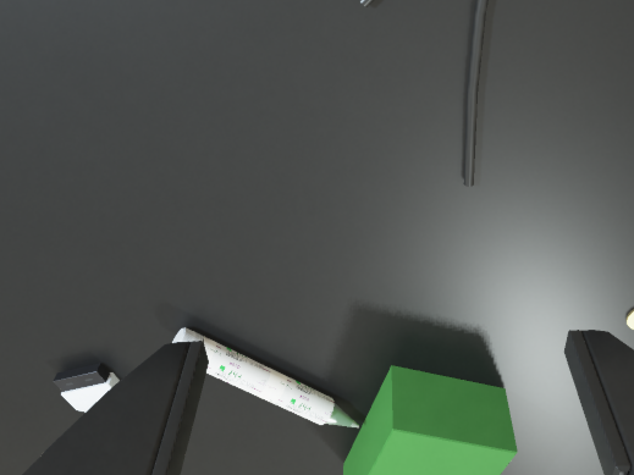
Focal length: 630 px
In this photo, of the marker near (268, 382) and the spot at (392, 12), the one closer to the camera is the spot at (392, 12).
The distance of the marker near (268, 382) from the spot at (440, 403) is about eleven centimetres.
Along the camera's viewing axis, the spot at (402, 167) is thirty-one centimetres out.
As far as I can tell, the box near (428, 447) is thirty-eight centimetres from the camera.
Of the spot at (440, 403) and the spot at (495, 77), the one nearer the lens is the spot at (495, 77).
